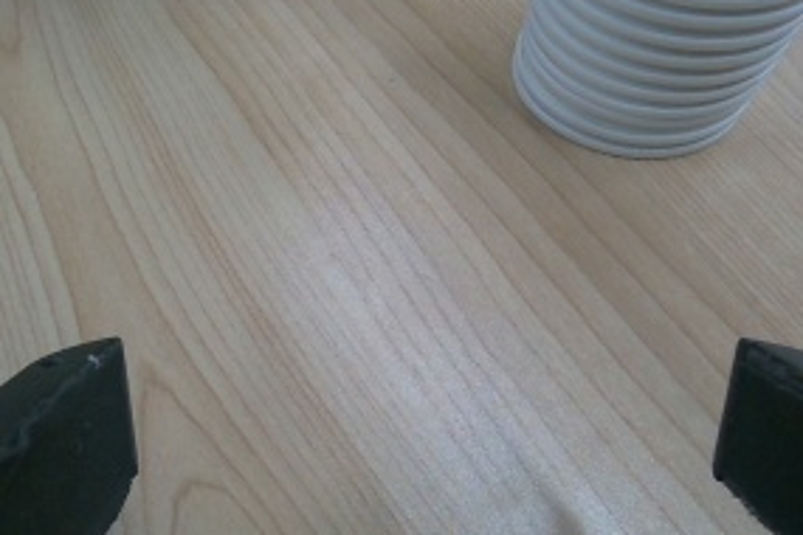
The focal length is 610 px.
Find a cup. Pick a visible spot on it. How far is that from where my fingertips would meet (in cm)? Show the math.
Where the fingertips would meet: at (416, 359), depth ≈ 11.2 cm
Cup: at (643, 60), depth ≈ 15.3 cm
Forward = object depth - fingertip depth = 15.3 - 11.2 = 4.1 cm
Right of the fingertips ≈ 6.0 cm
Down from the fingertips ≈ -7.3 cm
Total distance = √(forward² + right² + down²) = √(4.1² + 6.0² + (-7.3)²) = 10.3 cm
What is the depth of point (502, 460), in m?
0.137
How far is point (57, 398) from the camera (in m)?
0.070
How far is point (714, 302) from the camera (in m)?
0.156
